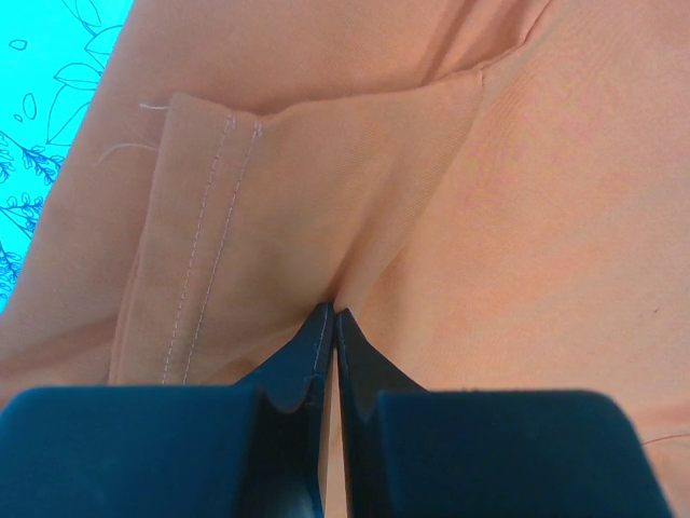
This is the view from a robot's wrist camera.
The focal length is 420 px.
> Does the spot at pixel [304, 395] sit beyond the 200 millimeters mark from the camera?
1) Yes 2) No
2)
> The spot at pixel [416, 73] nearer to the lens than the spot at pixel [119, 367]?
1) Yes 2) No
1)
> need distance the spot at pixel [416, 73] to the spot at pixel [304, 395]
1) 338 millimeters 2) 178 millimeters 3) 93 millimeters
3)
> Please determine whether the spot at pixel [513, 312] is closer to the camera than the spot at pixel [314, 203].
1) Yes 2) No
2)
